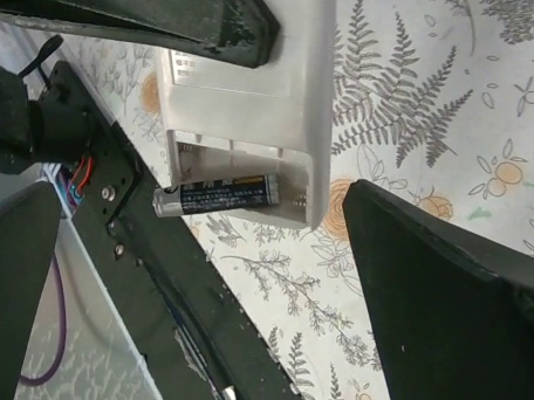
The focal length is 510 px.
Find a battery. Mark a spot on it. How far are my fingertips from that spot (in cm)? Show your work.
Where the fingertips would meet: at (201, 189), depth: about 14.9 cm
Battery: at (248, 192), depth: about 16.4 cm
Ahead = object depth - fingertip depth = 16.4 - 14.9 = 1.5 cm
Right of the fingertips: about 1.5 cm
Down from the fingertips: about 0.3 cm
Distance = sqrt(ahead^2 + right^2 + down^2) = sqrt(1.5^2 + 1.5^2 + 0.3^2) = 2.1 cm
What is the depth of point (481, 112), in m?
0.28
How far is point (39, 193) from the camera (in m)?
0.13
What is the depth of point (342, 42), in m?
0.34
